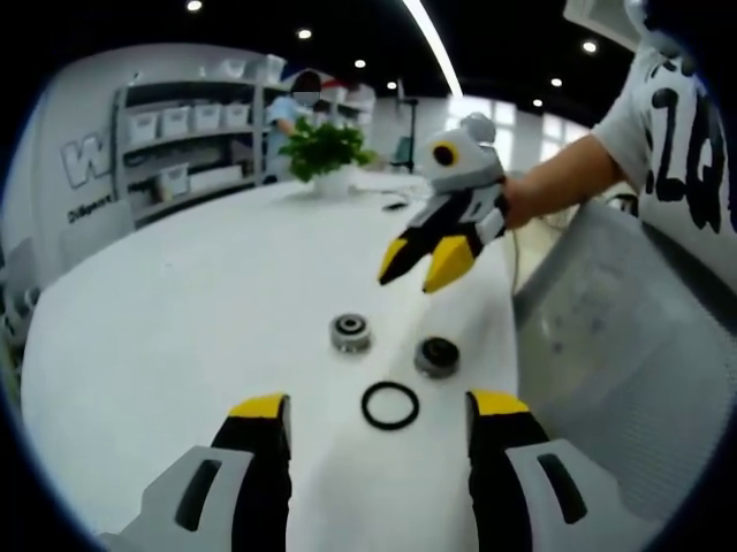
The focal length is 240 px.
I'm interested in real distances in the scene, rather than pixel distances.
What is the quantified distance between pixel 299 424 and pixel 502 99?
530.9 cm

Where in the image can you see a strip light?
[435, 46]

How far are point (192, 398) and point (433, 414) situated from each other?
0.211 m

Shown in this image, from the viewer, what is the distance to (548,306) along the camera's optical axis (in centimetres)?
26.9

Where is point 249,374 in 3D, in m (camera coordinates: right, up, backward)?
(-0.115, -0.085, -0.194)

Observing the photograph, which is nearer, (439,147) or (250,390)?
(250,390)

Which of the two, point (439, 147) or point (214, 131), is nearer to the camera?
point (439, 147)

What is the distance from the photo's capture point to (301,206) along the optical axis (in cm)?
75.3

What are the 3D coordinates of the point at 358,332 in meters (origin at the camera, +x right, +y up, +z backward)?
(-0.015, -0.048, -0.232)

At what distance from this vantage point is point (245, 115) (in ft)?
5.603

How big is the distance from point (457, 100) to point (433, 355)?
16.728 feet

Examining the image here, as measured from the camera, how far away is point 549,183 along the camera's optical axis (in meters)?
0.238

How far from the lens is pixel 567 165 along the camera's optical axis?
224 millimetres

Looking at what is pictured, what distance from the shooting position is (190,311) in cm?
26.0

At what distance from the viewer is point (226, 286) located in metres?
0.317

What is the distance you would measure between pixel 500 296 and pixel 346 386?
26.0 centimetres

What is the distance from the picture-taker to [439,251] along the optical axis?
0.185m

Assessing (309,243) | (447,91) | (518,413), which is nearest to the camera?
(518,413)
